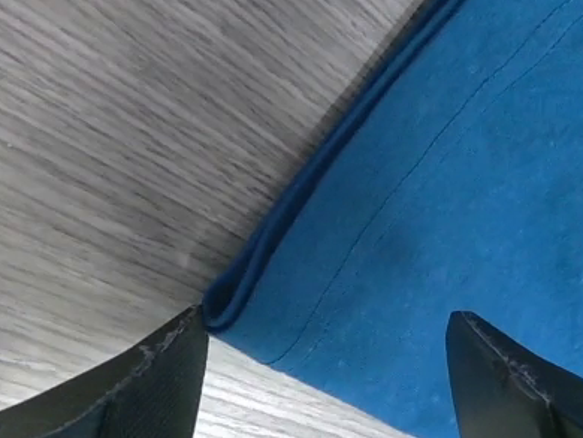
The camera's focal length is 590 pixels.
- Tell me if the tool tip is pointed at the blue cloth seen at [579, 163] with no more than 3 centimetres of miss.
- No.
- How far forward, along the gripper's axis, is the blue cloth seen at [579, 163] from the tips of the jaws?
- Approximately 2.1 inches.
